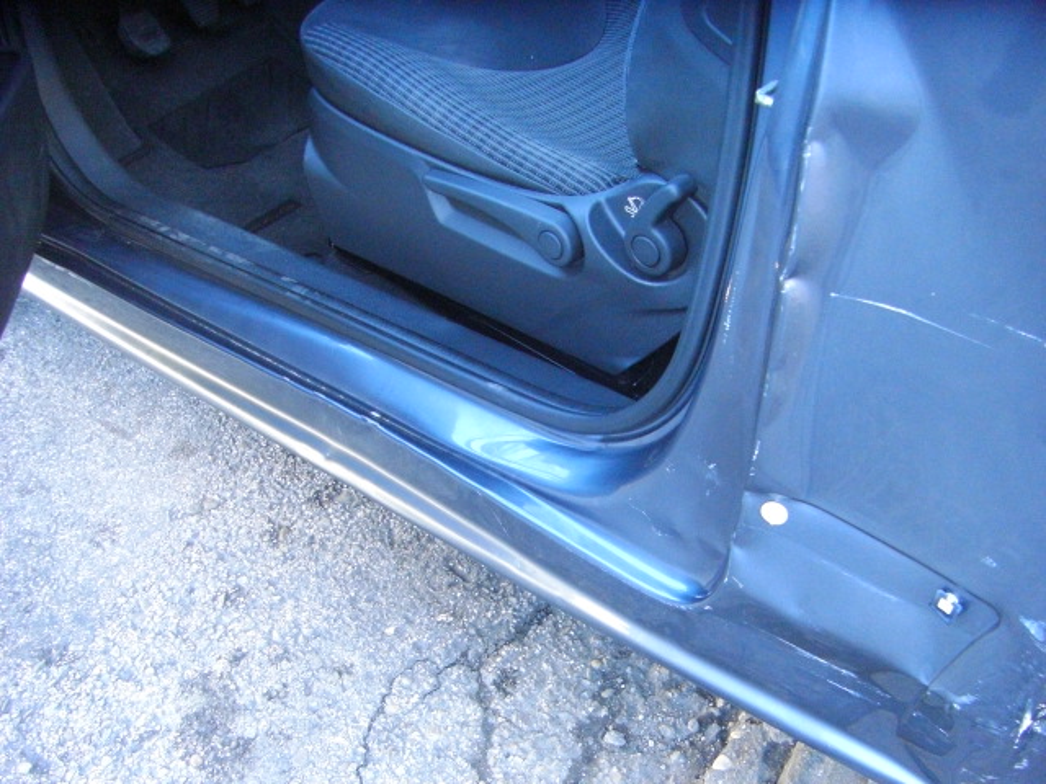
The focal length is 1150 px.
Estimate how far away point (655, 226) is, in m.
0.978
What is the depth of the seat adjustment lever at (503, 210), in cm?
111.8
